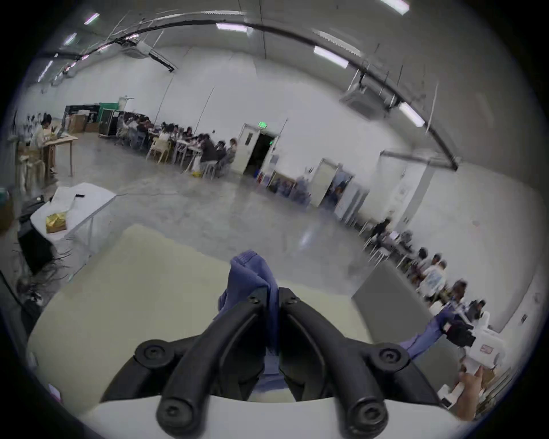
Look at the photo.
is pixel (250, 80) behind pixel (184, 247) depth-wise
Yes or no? Yes.
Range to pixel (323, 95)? Approx. 5.29 m.
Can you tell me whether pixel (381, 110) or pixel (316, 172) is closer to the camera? Pixel (381, 110).
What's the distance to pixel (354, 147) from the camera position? Approx. 6.18 m.
